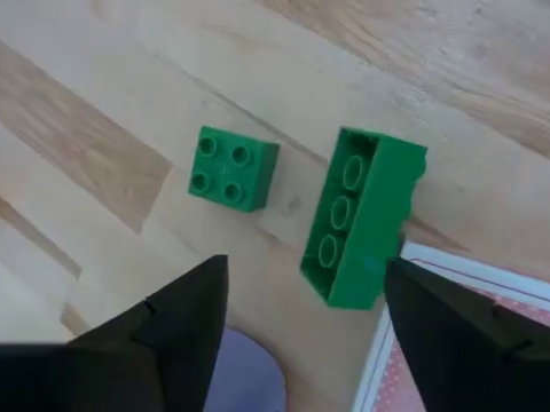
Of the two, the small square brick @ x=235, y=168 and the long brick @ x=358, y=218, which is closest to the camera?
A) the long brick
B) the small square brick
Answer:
A
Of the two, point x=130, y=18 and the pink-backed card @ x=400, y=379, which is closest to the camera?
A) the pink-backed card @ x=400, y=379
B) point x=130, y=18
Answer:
A
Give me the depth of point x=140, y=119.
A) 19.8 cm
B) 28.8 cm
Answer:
A
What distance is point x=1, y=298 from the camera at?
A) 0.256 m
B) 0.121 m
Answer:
A
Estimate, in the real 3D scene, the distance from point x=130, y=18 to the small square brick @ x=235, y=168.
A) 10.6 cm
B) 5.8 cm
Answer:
A
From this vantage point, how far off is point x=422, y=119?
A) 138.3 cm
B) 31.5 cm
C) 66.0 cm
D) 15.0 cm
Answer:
D
